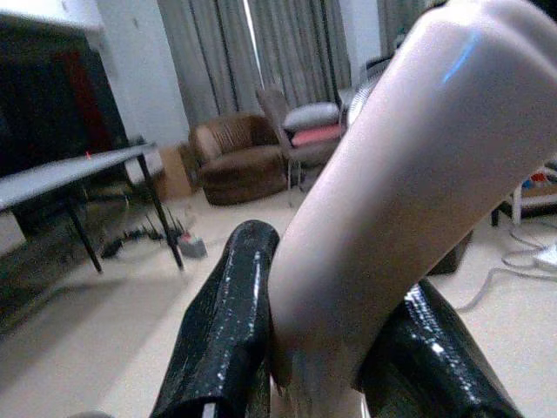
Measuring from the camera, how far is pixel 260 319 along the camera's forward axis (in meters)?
0.061

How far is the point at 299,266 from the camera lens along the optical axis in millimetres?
61

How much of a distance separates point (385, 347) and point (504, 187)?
3.7cm

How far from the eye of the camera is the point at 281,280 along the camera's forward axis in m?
0.064

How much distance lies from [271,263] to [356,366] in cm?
2.5

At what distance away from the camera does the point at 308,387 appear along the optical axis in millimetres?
69

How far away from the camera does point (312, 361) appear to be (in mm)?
66

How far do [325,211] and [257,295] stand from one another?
20mm

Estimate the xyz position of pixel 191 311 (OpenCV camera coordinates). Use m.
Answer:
(-0.017, 0.020, 0.068)

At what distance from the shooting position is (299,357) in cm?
6.6

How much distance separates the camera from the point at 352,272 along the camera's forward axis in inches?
2.26

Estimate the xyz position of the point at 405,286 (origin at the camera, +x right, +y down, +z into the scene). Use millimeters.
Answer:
(21, 14, 58)

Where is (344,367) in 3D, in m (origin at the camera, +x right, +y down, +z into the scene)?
(0.012, 0.030, 0.066)

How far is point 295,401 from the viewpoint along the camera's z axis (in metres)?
0.073

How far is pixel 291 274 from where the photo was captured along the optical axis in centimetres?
6.2
